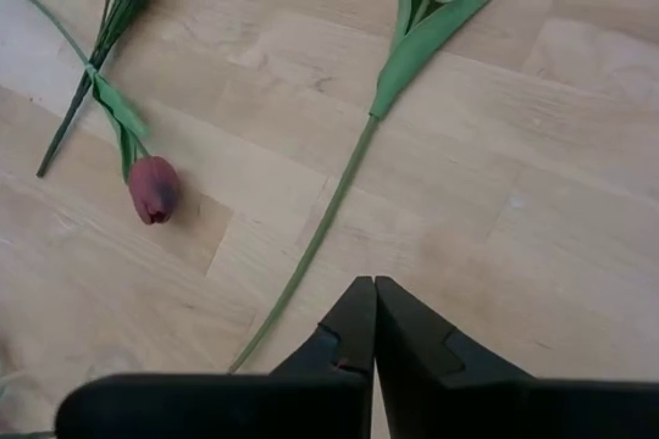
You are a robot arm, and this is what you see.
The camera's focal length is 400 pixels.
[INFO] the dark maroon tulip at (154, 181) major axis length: 44 mm.
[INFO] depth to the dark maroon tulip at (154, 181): 255 mm.
